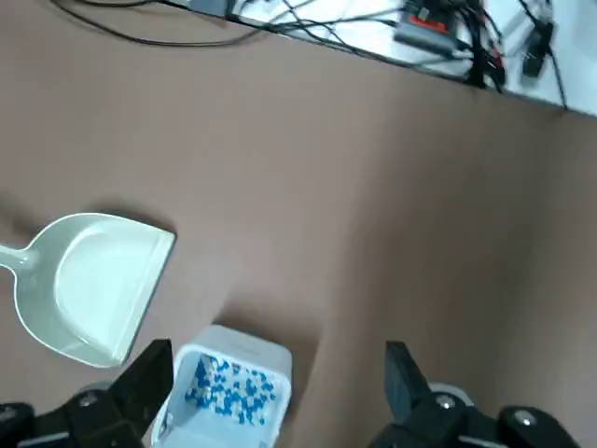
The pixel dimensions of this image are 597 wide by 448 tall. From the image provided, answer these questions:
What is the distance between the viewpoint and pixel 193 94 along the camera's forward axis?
560mm

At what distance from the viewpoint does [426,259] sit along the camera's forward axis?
55.9cm

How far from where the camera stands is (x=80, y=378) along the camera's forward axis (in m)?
0.567

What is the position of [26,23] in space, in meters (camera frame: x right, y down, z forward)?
(-0.427, -0.321, 0.563)

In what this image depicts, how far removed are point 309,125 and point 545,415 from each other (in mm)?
516

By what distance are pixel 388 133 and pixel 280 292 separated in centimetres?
29.7

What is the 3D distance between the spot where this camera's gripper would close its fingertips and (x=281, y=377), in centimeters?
32.3

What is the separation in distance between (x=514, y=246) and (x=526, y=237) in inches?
0.93

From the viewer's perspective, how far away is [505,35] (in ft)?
1.796

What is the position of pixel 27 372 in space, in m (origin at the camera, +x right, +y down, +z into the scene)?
(-0.431, 0.227, 0.568)

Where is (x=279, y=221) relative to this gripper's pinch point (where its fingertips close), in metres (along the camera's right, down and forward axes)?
(-0.024, -0.062, 0.405)

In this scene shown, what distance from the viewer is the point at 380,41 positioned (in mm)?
556

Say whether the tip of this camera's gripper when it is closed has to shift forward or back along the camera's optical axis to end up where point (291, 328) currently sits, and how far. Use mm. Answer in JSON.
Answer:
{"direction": "forward", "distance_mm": 406}

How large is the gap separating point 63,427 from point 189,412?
520 mm

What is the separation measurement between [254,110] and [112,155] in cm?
23.3

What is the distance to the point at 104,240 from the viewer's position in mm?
562

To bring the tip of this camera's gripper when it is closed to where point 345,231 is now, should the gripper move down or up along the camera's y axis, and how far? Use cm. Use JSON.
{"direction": "up", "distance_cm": 4.8}

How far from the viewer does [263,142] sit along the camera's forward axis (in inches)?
22.05

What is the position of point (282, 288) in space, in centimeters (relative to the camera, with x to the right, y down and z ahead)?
(-2.8, 9.2, 56.2)

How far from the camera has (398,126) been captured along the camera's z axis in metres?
0.557

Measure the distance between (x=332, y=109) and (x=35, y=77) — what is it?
1.535 feet

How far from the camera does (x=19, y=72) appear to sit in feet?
1.849
